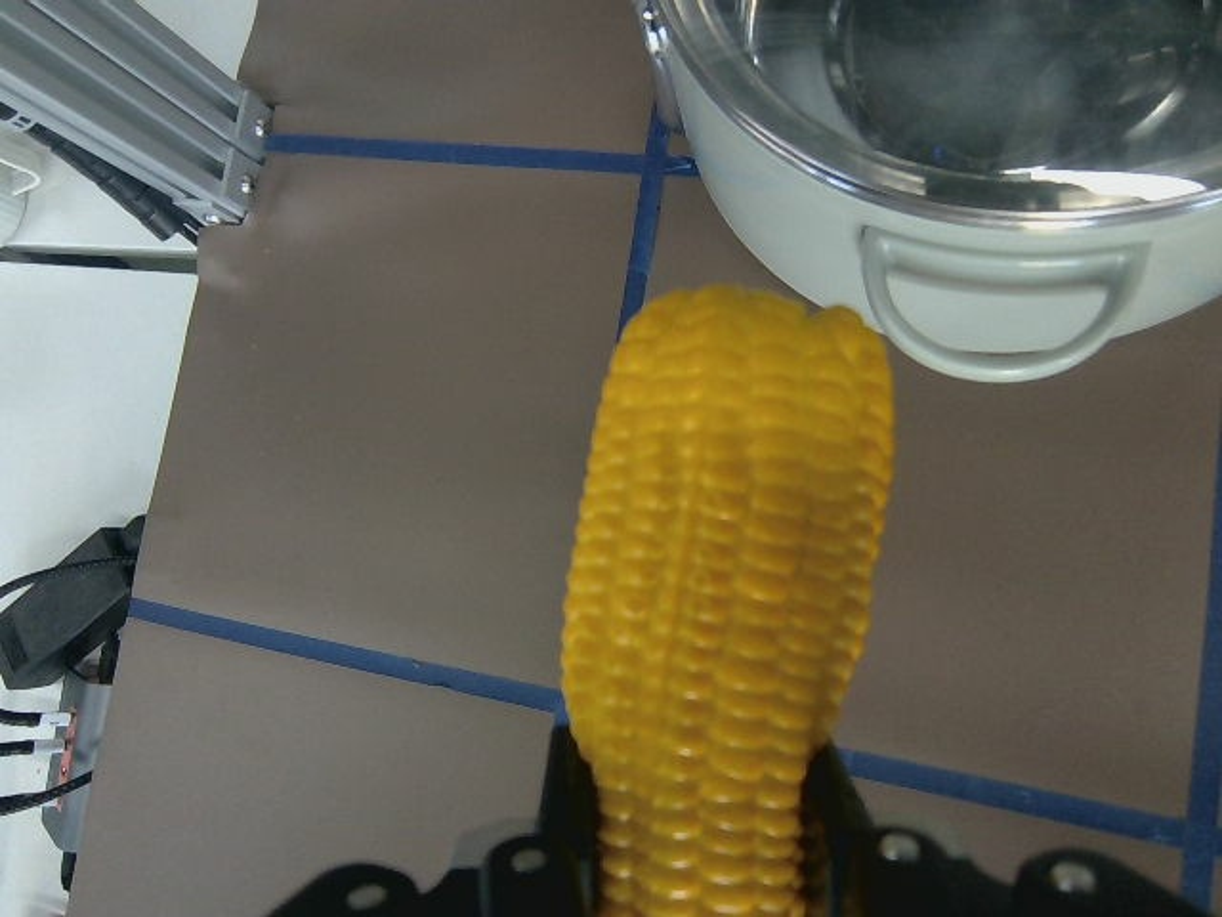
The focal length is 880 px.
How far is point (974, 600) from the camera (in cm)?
34.1
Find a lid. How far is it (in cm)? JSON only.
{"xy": [974, 109], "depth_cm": 33.9}
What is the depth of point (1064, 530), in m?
0.34
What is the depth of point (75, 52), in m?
0.36
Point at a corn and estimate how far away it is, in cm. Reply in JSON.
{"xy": [739, 469], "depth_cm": 13.5}
